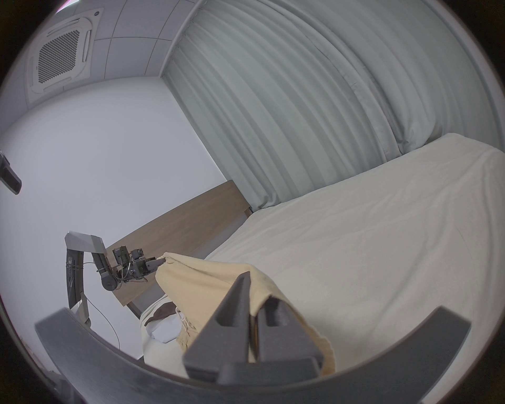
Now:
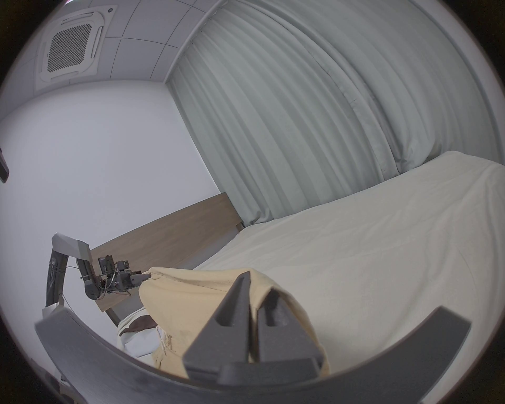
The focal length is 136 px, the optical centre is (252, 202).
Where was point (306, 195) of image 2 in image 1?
[311, 178]
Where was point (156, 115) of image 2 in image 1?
[156, 109]
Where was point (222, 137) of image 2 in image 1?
[224, 126]
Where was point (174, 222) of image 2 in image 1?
[185, 212]
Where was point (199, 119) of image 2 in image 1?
[199, 109]
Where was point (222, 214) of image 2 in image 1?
[230, 201]
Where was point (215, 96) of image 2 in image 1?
[214, 85]
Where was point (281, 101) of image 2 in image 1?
[281, 87]
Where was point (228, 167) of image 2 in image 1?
[233, 155]
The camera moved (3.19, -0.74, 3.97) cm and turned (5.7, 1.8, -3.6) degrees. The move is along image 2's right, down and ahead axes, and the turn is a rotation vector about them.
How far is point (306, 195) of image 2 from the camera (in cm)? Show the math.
Match in image 1: (311, 178)
Lens distortion: small
With the camera's turn undone = (311, 178) rotated by (-5.7, -1.8, 3.6) degrees = (306, 195)
Disparity in x = 306 - 306 = 0 px, too small to triangulate
Depth by eye ≈ 110.4 cm
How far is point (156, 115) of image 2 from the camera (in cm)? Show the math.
Match in image 1: (156, 109)
Lens distortion: too large to triangulate
Depth by eye ≈ 127.2 cm
